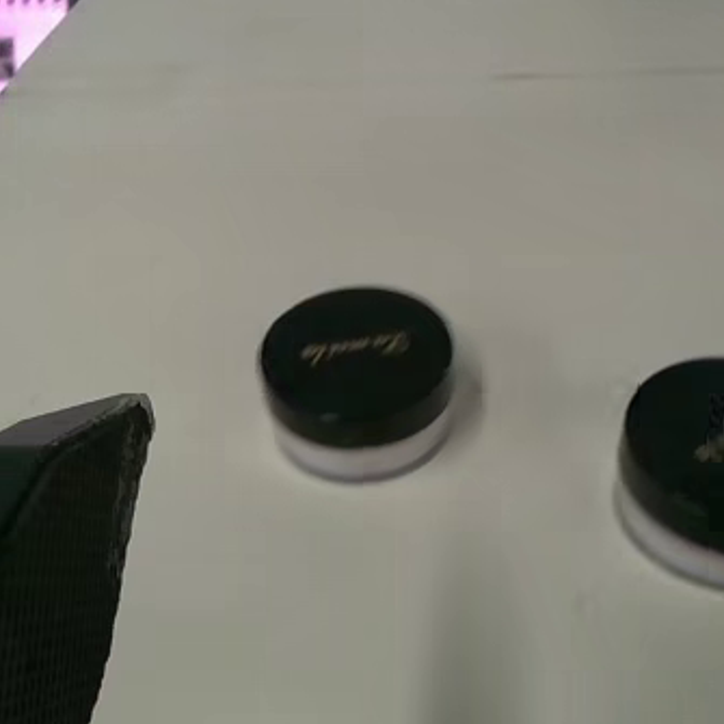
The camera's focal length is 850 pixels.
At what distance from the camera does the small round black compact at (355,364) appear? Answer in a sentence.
The z-distance from the camera to the small round black compact at (355,364) is 22.2 cm.
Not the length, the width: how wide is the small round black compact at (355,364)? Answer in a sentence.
The small round black compact at (355,364) is roughly 4.8 cm across.
